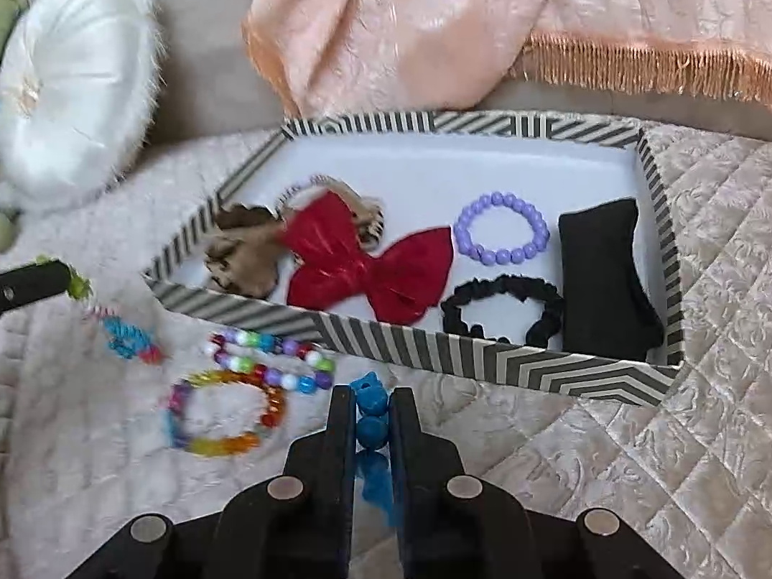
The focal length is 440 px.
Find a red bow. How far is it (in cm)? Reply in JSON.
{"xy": [403, 280], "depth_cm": 25.3}
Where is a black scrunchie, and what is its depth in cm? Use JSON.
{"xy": [519, 286], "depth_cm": 24.1}
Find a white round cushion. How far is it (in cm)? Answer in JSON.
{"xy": [76, 85], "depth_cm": 44.7}
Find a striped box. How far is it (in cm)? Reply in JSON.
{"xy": [531, 368], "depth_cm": 18.9}
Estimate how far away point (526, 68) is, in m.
0.379
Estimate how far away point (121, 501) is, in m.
0.200
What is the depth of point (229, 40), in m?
0.509
